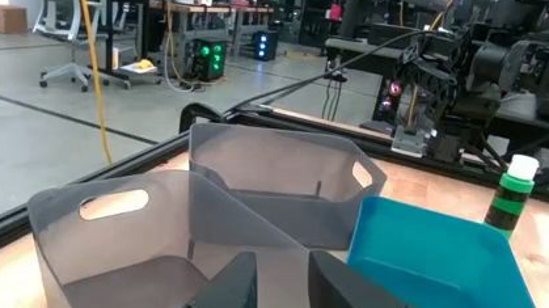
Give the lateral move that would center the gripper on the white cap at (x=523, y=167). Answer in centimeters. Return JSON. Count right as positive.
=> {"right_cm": 25.6}
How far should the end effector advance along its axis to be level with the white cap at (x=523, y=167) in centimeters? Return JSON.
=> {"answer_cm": 28.7}
